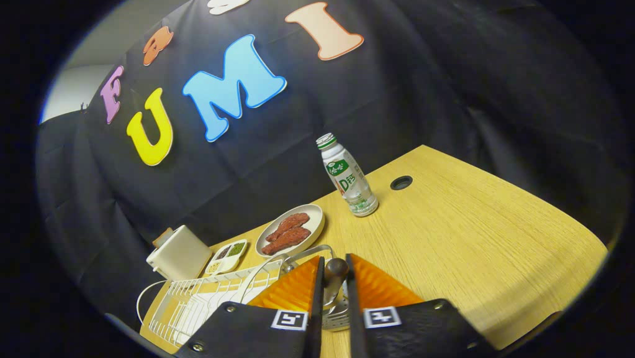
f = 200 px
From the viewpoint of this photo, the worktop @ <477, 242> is 18.2 centimeters away.
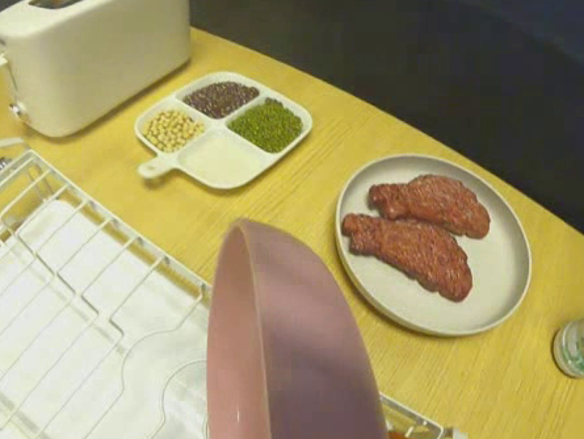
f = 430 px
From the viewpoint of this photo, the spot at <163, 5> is 40.3 centimeters away.
